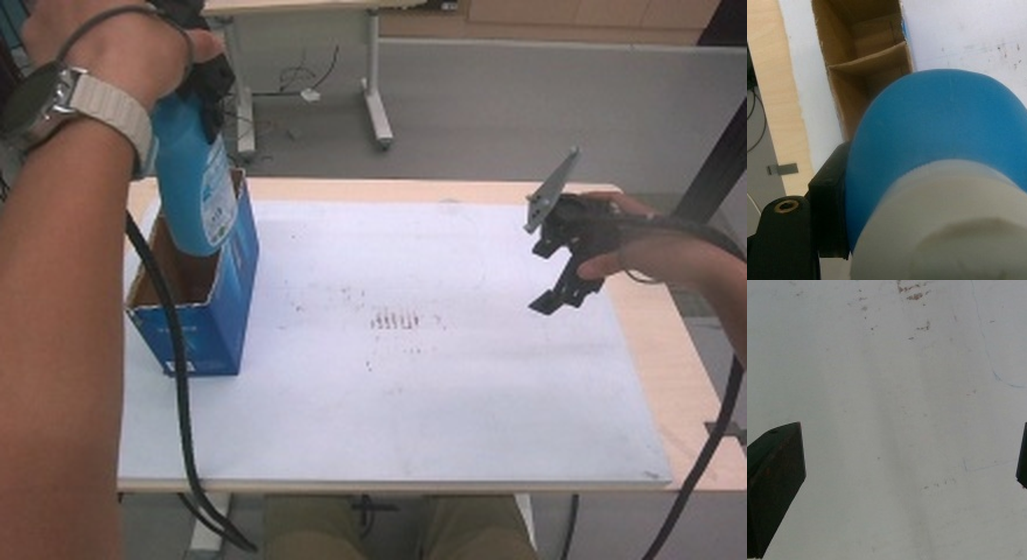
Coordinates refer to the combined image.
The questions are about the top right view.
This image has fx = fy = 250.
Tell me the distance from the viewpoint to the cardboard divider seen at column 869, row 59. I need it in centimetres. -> 29.8
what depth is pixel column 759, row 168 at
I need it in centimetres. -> 128.2
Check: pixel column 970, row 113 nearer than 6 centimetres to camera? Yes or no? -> no
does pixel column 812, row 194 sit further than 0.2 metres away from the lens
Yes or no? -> no
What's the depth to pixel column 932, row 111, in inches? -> 3.6
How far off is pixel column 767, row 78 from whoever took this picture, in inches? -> 20.3
